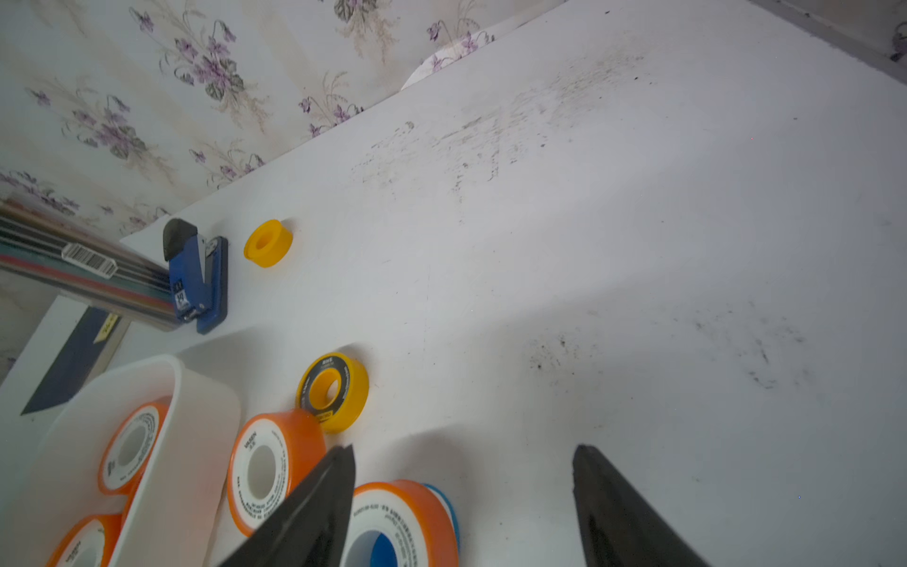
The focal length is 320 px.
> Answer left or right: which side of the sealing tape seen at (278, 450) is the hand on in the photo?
right
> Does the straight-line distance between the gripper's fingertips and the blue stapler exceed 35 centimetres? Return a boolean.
True
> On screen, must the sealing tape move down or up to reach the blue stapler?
up
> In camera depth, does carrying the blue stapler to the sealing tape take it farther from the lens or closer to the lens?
closer
